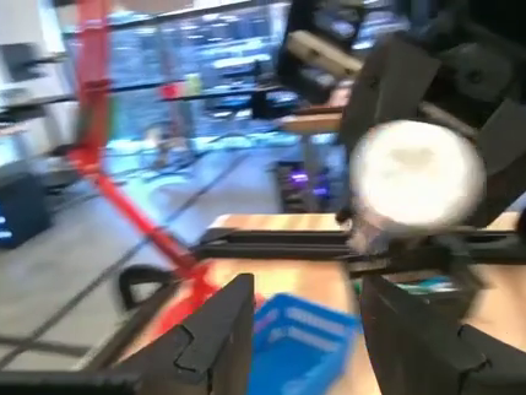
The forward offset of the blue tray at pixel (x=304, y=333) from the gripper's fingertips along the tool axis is 29.4 cm.
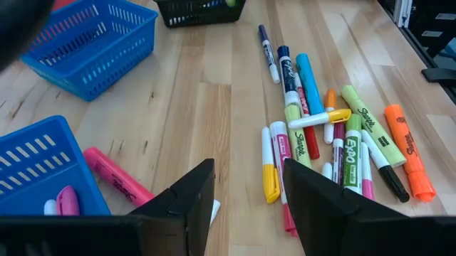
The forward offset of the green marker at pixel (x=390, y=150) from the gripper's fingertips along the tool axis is 13.3 cm.
